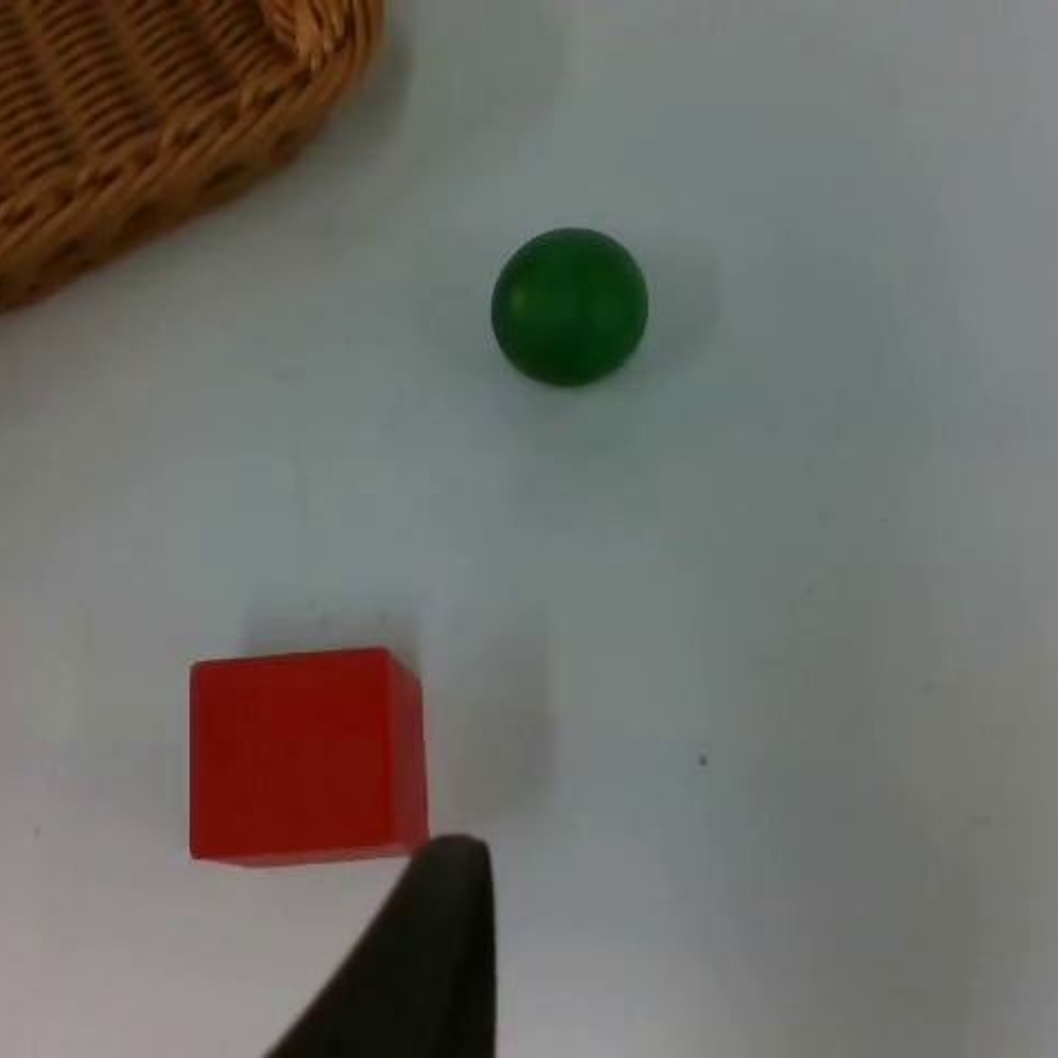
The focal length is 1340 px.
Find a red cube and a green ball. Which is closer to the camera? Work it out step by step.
Red cube: at (305, 739), depth ≈ 31.8 cm
Green ball: at (569, 296), depth ≈ 35.8 cm
Depths: 31.8 < 35.8
Answer: red cube
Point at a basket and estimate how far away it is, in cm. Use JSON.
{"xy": [31, 137], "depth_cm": 41.5}
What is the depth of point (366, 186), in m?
0.416
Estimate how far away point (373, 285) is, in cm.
40.6
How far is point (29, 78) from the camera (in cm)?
42.2
